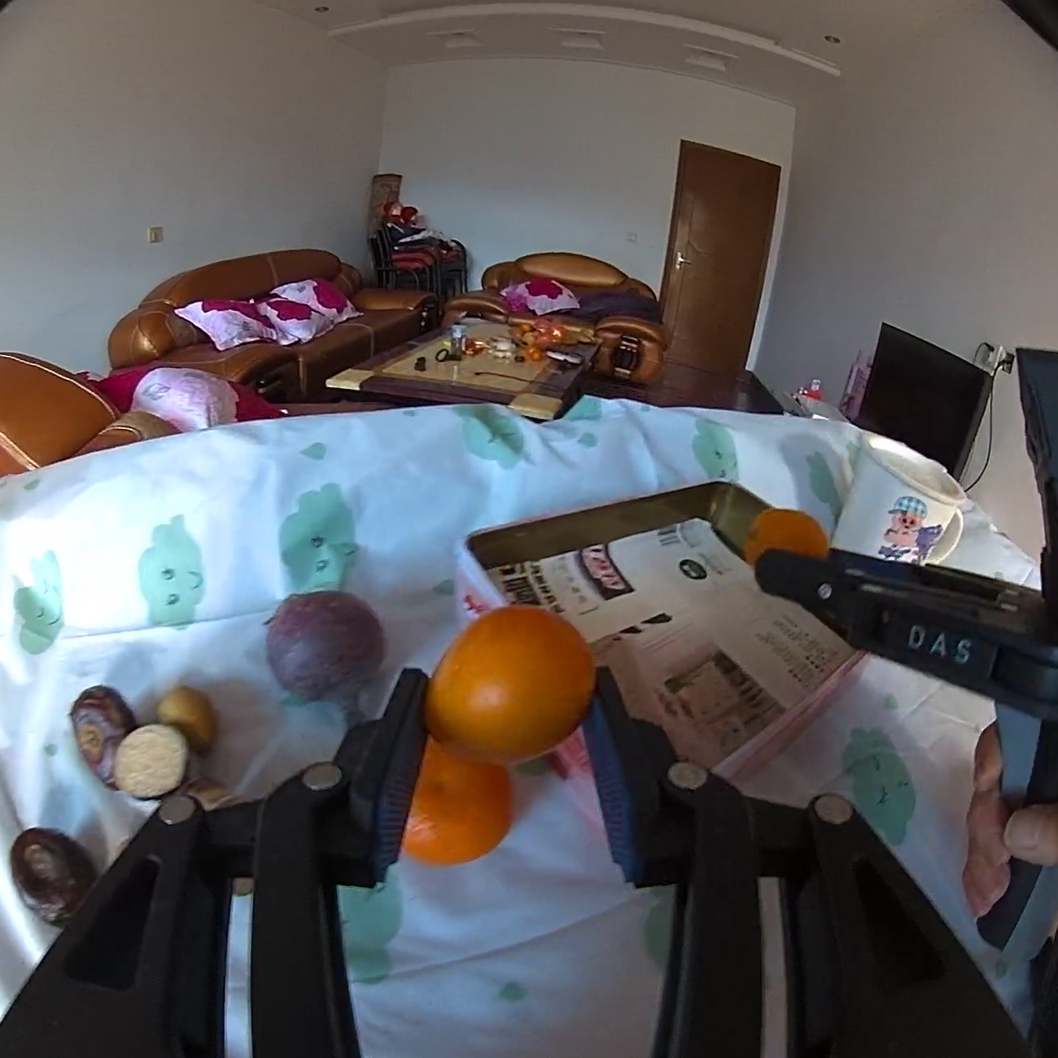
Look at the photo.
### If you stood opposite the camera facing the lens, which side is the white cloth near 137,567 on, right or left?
right

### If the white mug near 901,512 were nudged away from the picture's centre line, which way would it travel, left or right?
right

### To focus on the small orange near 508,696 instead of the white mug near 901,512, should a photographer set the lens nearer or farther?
nearer

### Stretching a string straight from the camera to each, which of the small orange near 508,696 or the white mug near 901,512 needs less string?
the small orange

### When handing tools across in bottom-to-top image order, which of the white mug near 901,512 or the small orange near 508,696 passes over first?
the small orange

